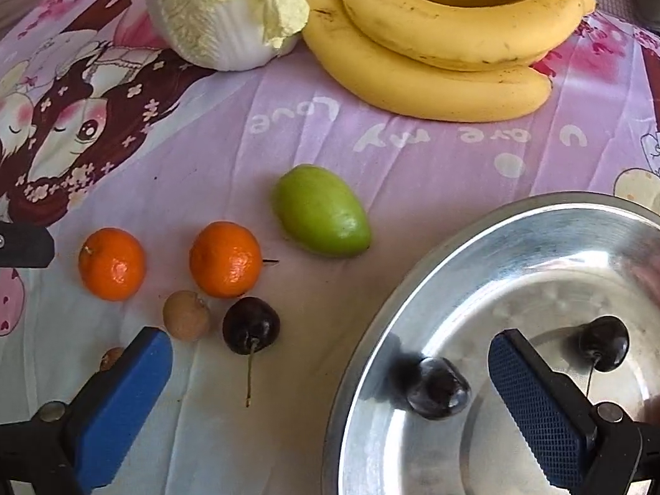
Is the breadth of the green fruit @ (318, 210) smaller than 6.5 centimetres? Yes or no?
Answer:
yes
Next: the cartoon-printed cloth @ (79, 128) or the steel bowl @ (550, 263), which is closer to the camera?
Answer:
the steel bowl
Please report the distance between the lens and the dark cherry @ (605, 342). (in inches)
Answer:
~5.5 inches
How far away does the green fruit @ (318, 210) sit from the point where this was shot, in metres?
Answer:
~0.175 metres
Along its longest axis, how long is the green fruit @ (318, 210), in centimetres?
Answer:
~5.1 centimetres
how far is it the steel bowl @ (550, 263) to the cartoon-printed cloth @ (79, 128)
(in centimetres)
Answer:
~34.3 centimetres
